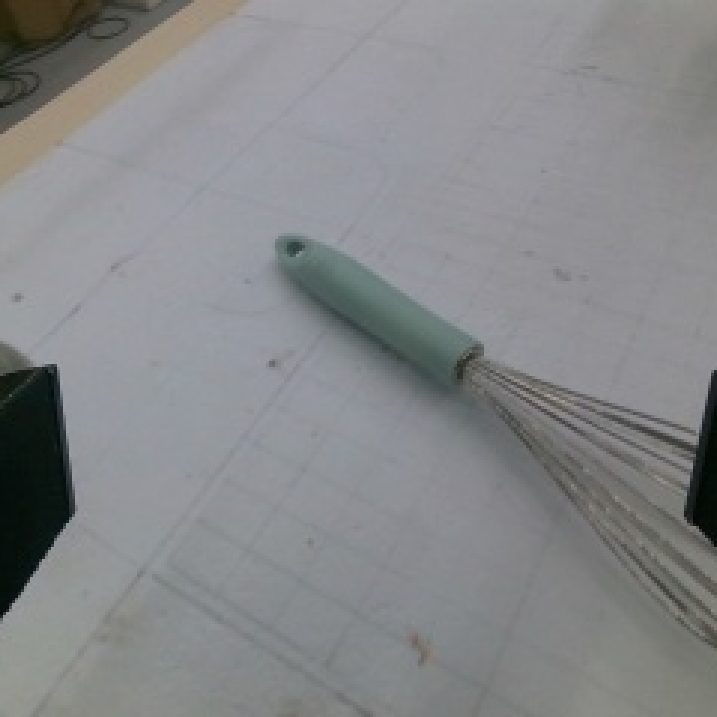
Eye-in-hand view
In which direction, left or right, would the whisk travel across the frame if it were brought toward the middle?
Left
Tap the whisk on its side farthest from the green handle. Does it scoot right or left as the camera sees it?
Left
